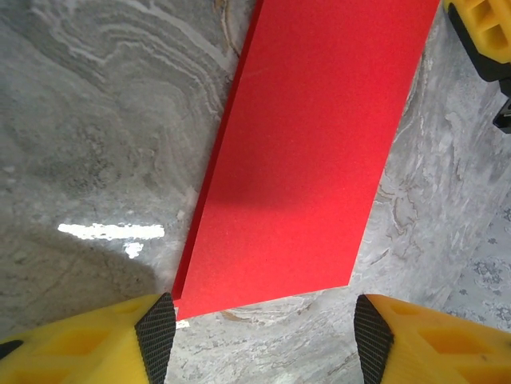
the red sheet located at 327,67 alignment move from the tool axis:
right by 2.1 cm, up by 6.4 cm
the red sheet located at 327,67 depth estimate:
10.2 cm
